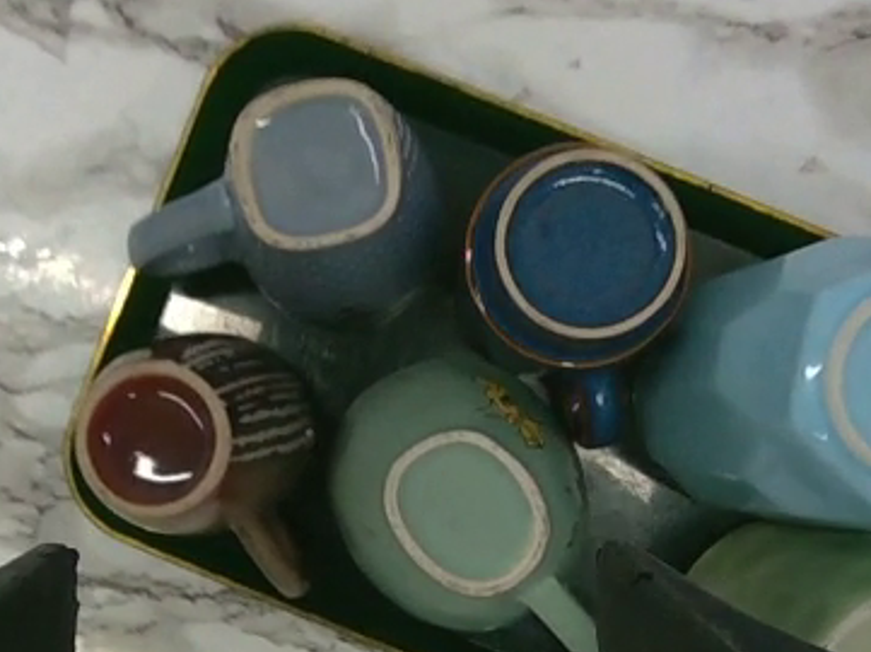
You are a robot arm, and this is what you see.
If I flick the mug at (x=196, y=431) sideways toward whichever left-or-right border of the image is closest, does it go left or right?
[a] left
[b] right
[a] left
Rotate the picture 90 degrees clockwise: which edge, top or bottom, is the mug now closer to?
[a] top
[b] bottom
[a] top
